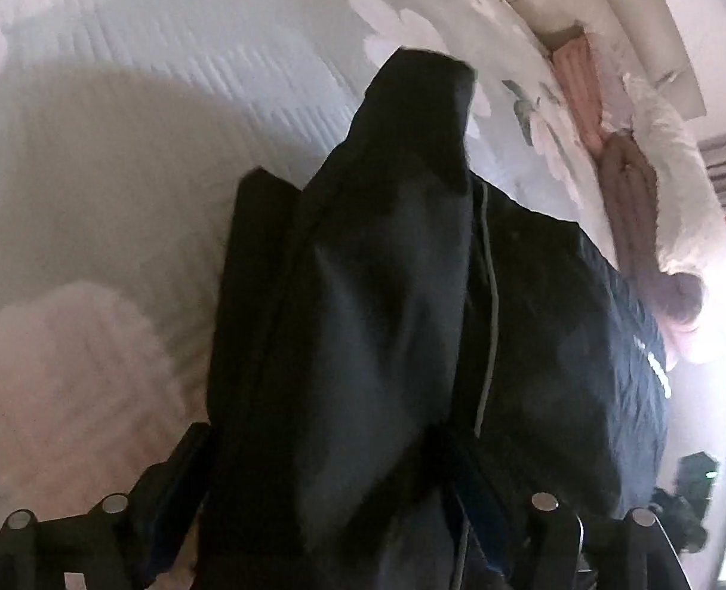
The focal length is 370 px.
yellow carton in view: no
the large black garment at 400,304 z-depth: 4.1 inches
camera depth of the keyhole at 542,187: no keyhole in view
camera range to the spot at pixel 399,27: 11.7 inches
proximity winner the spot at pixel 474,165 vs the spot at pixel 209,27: the spot at pixel 209,27
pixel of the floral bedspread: 60,172
